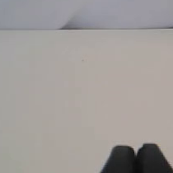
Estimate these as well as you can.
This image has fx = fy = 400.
Which is more close to camera, the spot at [101, 62] or the spot at [145, 118]? Use a full sentence. Answer: Of the spot at [101, 62] and the spot at [145, 118], the camera is closer to the spot at [145, 118].
Camera-to-spot at [18, 30] range (cm)? Use a full sentence. Answer: From the viewpoint of this photo, the spot at [18, 30] is 72.3 cm away.
The spot at [31, 168] is how far from the camera (cm)? Use a full sentence. Answer: The spot at [31, 168] appears at a camera distance of 40.5 cm.
Please determine whether the spot at [41, 121] is closer to the camera than the spot at [73, 1]. (yes/no) Answer: Yes
the depth at the spot at [166, 113] (cm)? Use a full sentence. Answer: Relative to the camera, the spot at [166, 113] sits at a depth of 47.3 cm.
Measure the straight-line distance from the spot at [18, 30] to the spot at [166, 113]. (in cm) Use a full sentence. Answer: The segment joining the spot at [18, 30] and the spot at [166, 113] has a length of 35.1 cm.
how far the spot at [73, 1] from the spot at [41, 121]
(in cm) Use a full sentence. Answer: Measured point to point, the spot at [73, 1] and the spot at [41, 121] are 28.7 cm apart.
